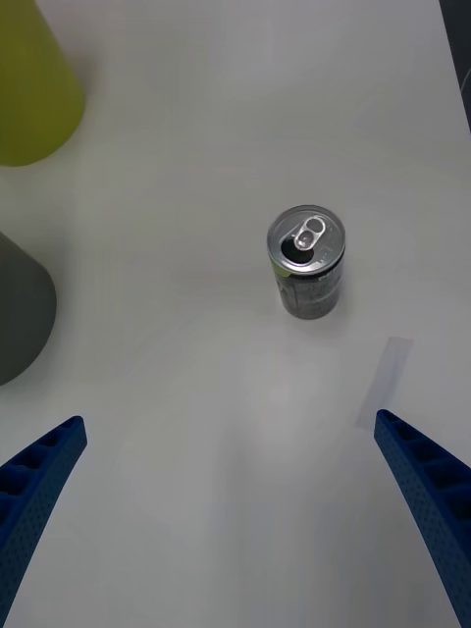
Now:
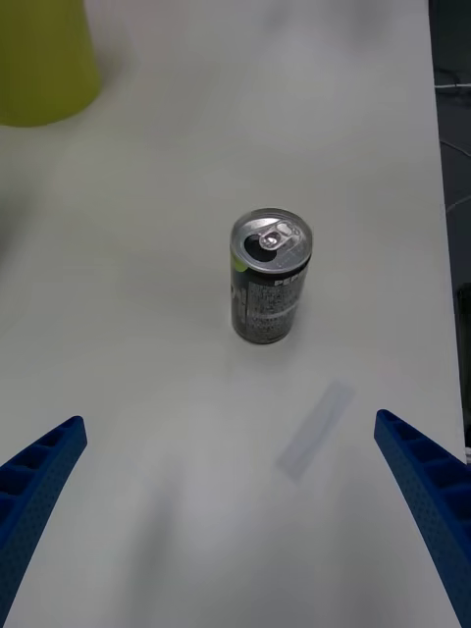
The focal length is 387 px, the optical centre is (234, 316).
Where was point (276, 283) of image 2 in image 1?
[319, 278]
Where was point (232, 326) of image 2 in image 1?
[283, 307]
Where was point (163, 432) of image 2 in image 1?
[252, 417]
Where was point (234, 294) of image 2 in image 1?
[281, 288]
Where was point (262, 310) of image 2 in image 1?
[311, 298]
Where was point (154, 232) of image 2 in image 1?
[186, 234]
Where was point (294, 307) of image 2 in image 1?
[339, 283]
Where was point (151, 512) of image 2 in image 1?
[262, 484]
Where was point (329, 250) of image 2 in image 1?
[356, 205]
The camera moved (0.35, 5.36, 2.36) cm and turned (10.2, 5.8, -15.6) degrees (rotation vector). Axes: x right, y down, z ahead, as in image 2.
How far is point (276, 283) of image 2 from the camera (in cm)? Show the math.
Same point in image 1: (319, 278)
Lens distortion: small
With the camera's turn undone = (319, 278) rotated by (-10.2, -5.8, 15.6) degrees = (277, 365)
Shift in y = 365 - 283 = 82 px
Pixels from centre = 365 - 316 = 49 px
Depth = (focal length * move down - pixels from centre * move ahead) / shift = (387 * 5.36 - 49 * 2.36) / 82 = (2074.32 - 115.64) / 82 = 1958.68 / 82 = 23.9 cm
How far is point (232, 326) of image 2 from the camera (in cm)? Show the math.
Same point in image 1: (283, 307)
Lens distortion: small
With the camera's turn undone = (283, 307) rotated by (-10.2, -5.8, 15.6) degrees = (236, 384)
Shift in y = 384 - 326 = 58 px
Pixels from centre = 384 - 316 = 68 px
Depth = (focal length * move down - pixels from centre * move ahead) / shift = (387 * 5.36 - 68 * 2.36) / 58 = (2074.32 - 160.48) / 58 = 1913.84 / 58 = 33.0 cm
